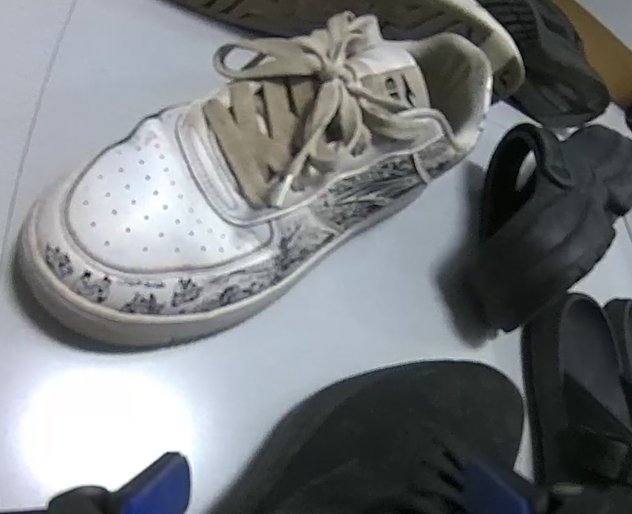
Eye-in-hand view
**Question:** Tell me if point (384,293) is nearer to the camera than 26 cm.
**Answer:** No

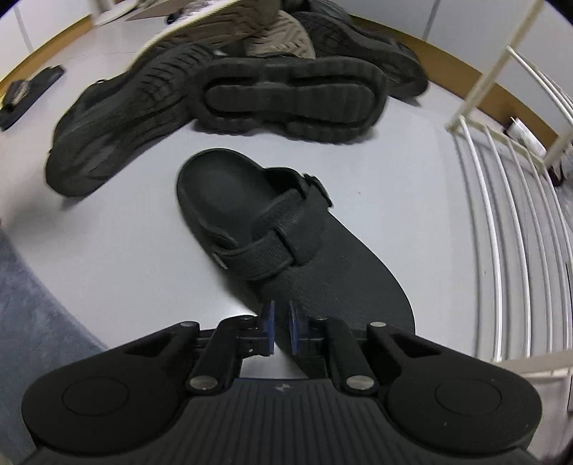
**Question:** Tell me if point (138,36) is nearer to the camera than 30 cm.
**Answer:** No

